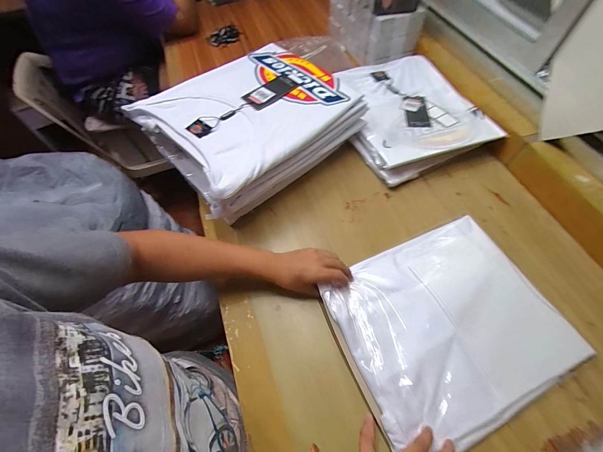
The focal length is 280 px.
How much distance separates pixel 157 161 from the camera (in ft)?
4.017

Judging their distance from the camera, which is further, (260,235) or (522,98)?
(522,98)

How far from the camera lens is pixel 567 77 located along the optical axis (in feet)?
1.615

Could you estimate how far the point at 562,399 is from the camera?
37.2 centimetres

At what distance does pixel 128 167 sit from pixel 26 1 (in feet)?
1.889

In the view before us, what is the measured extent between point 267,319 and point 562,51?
689 mm

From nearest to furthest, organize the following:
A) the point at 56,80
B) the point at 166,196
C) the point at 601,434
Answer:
the point at 601,434
the point at 56,80
the point at 166,196

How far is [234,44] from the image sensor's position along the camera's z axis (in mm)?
895

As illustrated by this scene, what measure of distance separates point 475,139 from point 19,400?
69.0 centimetres

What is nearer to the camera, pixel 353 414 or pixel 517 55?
pixel 353 414

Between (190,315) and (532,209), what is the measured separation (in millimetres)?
988

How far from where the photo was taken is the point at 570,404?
1.211 feet

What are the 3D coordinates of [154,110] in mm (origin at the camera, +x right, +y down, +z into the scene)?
(-252, -199, 482)

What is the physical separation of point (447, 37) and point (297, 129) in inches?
20.24

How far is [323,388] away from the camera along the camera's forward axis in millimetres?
384

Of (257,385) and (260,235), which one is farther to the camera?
(260,235)

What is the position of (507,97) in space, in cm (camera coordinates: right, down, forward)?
(43.6, -27.3, 59.6)

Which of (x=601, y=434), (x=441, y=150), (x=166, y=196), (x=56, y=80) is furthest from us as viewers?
(x=166, y=196)

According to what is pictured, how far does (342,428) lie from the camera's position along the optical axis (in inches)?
13.98

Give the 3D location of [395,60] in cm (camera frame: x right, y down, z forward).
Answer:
(24.1, -42.7, 72.3)

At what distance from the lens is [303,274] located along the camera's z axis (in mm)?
398

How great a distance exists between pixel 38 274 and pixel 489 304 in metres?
0.531

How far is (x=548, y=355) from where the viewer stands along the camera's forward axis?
1.262 feet
